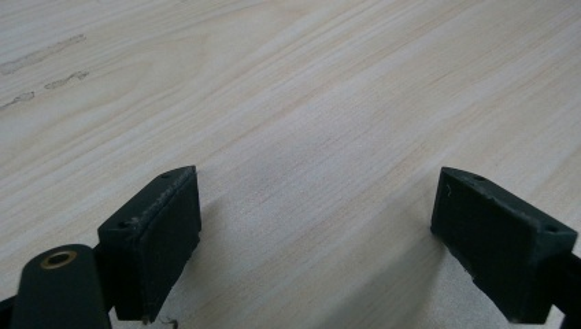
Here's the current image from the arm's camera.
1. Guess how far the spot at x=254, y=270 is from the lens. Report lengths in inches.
4.1
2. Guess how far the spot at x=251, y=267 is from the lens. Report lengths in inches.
4.1
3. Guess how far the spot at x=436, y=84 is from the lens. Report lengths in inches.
5.5
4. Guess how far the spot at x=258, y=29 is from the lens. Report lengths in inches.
6.1
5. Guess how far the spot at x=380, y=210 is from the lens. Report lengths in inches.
4.5
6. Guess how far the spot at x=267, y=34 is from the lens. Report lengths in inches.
6.1
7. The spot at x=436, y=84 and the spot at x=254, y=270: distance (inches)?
4.6
